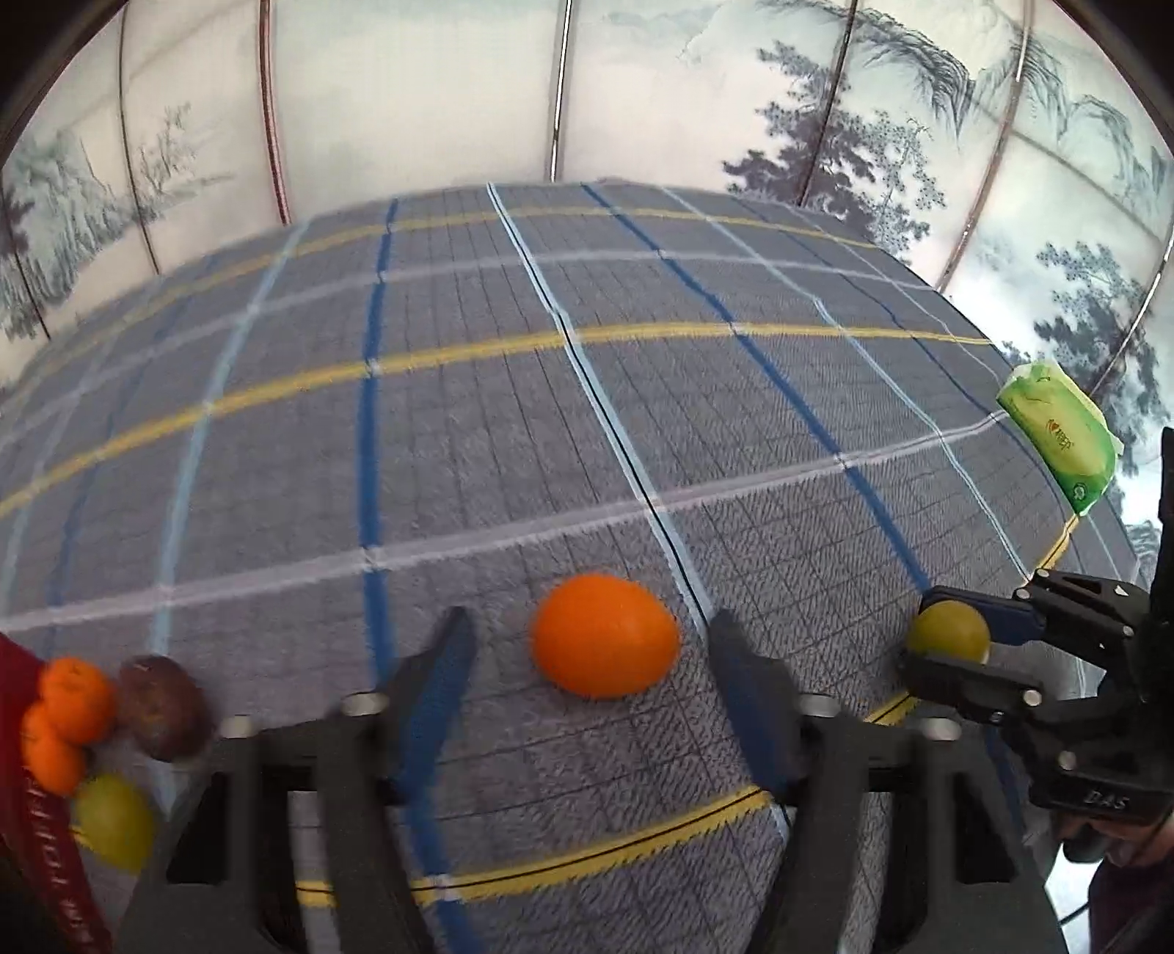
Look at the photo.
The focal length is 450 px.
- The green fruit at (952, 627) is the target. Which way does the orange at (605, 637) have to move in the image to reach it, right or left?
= right
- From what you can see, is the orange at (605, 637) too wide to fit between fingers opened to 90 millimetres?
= no
